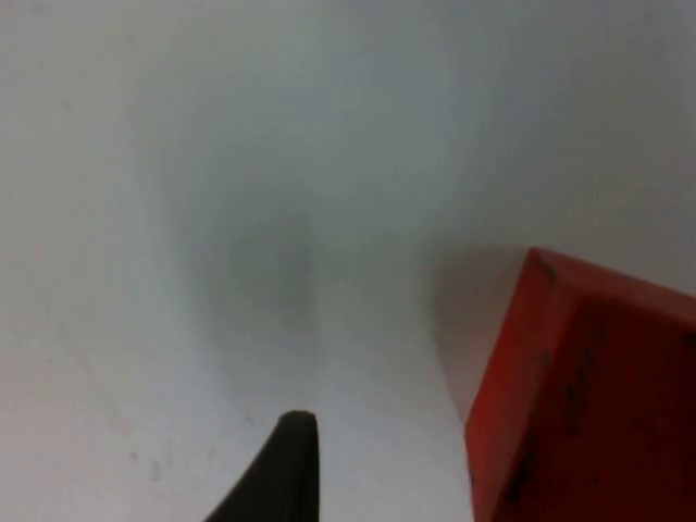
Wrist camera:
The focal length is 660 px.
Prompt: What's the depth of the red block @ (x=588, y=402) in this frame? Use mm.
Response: About 104 millimeters.

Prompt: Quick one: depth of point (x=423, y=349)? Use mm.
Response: I'd say 158 millimeters.

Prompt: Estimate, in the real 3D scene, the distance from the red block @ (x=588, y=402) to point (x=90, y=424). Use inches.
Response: Just about 5 inches.

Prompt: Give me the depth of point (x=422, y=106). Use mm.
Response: That's 151 millimeters.

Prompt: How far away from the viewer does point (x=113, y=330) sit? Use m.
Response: Its depth is about 0.17 meters.

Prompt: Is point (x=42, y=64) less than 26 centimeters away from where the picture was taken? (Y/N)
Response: Y

